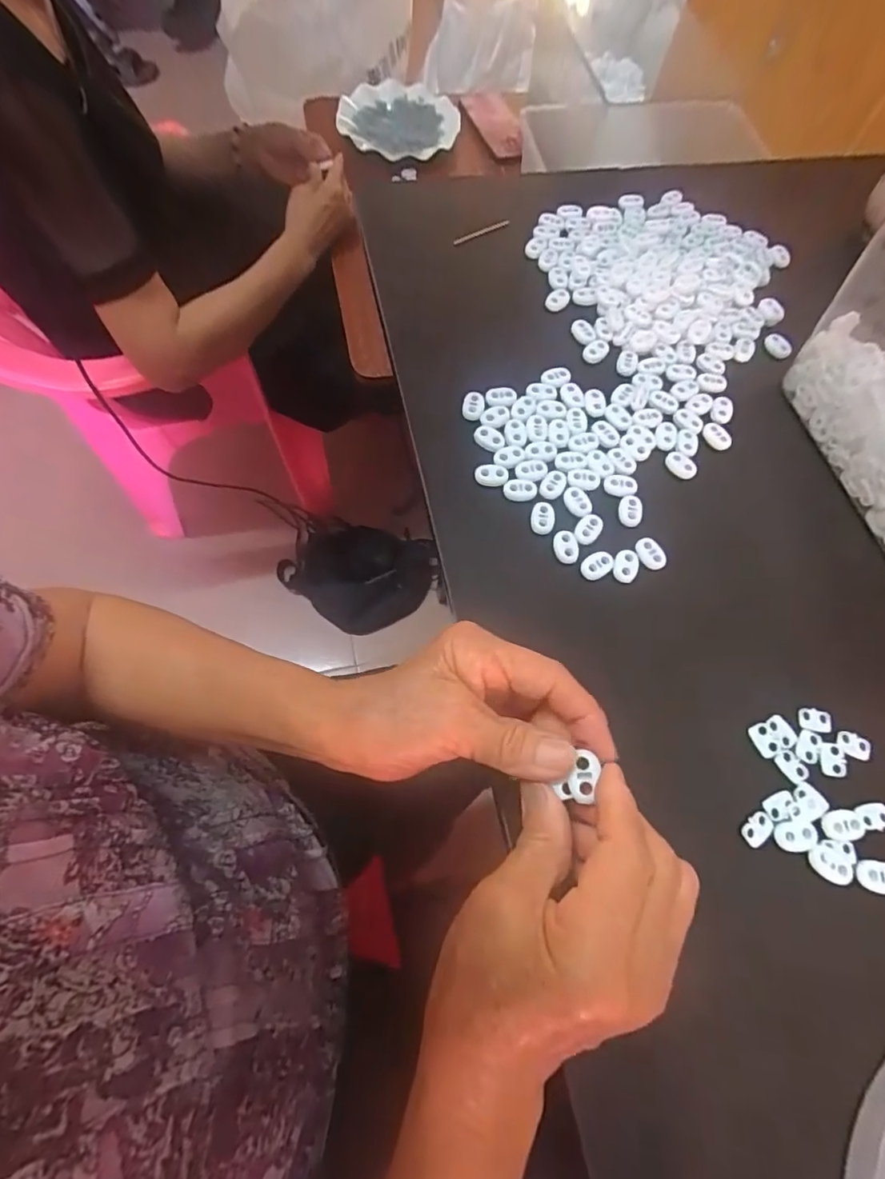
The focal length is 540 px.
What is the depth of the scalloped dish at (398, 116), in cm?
84.9
